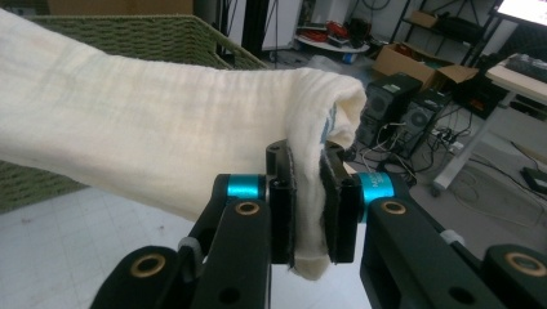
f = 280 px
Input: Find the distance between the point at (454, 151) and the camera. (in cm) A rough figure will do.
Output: around 182 cm
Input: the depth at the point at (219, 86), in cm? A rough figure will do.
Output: around 12 cm
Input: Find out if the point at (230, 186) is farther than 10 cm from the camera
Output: no
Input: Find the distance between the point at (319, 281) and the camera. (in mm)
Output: around 302 mm
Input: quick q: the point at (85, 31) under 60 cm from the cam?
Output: yes
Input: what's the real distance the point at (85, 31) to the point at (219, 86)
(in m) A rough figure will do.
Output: around 0.48 m
